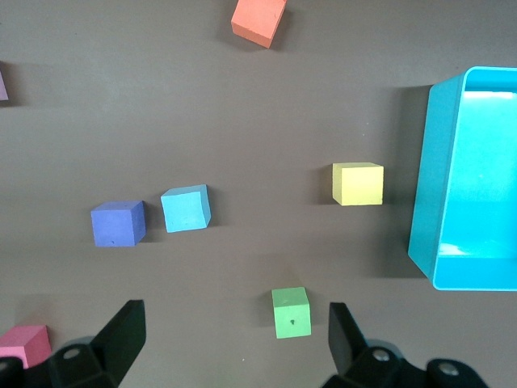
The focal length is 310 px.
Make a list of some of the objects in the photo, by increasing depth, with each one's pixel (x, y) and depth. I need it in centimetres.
orange cube: [257, 21]; 43.1 cm
yellow cube: [354, 183]; 47.2 cm
light blue cube: [186, 208]; 47.9 cm
purple cube: [114, 224]; 48.3 cm
green cube: [291, 306]; 52.0 cm
pink cube: [29, 343]; 53.4 cm
blue plastic bin: [464, 236]; 56.1 cm

